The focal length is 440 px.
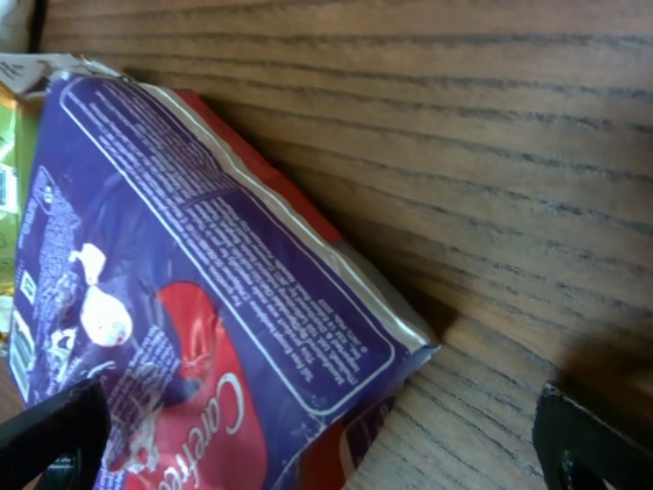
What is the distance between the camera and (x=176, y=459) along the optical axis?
0.090 meters

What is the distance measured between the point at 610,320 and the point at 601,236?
0.018m

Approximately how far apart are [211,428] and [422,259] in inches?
2.61

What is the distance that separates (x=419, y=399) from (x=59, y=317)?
10.1cm

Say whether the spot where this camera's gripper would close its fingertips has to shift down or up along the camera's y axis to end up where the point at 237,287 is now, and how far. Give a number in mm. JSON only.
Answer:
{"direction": "up", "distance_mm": 26}

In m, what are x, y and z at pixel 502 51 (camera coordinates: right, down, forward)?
(0.040, -0.044, 0.100)

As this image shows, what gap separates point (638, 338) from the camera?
9.2 centimetres

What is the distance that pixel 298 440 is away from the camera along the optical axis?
0.075m

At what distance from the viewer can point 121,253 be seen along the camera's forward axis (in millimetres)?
98

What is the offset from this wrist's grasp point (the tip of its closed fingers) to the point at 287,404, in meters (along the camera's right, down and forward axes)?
(-0.005, -0.007, -0.019)

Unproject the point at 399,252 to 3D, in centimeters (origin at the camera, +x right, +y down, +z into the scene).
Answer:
(2.0, 0.2, 12.1)

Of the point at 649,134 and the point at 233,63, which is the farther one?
the point at 233,63

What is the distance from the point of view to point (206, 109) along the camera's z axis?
0.431 ft

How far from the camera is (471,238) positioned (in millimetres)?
110

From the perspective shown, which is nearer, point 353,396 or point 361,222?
point 353,396

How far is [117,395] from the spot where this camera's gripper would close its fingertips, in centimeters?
4.6

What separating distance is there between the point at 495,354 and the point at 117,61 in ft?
0.608

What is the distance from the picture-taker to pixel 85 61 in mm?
158

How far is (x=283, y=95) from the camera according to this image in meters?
0.137

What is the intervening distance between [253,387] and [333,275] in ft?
0.089

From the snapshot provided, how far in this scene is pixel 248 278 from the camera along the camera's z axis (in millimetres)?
86

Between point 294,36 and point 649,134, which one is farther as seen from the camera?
point 294,36

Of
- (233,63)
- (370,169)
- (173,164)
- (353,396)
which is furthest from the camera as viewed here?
(233,63)

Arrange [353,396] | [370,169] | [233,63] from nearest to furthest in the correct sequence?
[353,396] < [370,169] < [233,63]

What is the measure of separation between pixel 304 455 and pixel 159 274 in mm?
46

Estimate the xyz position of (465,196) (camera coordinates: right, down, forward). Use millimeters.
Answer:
(34, -12, 109)

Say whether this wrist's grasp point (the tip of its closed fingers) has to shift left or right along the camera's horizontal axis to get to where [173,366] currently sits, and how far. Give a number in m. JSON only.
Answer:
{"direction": "left", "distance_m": 0.029}
